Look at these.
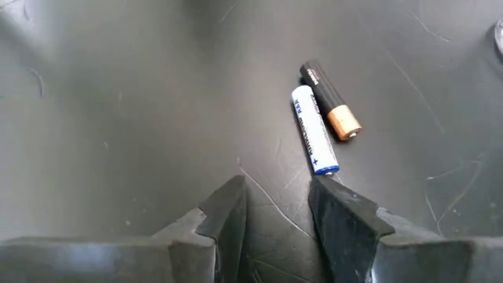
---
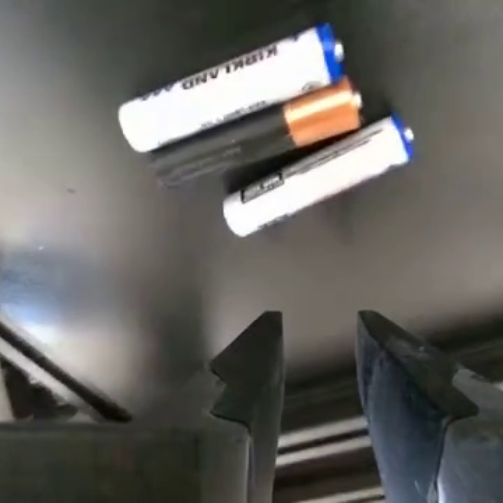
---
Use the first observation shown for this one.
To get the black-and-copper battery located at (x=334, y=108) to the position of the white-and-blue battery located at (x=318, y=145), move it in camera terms 8mm left, 15mm down and 7mm back.
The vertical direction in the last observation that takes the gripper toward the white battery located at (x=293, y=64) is up.
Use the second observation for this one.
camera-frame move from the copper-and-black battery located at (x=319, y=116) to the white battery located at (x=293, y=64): 5mm left, 7mm up and 6mm back
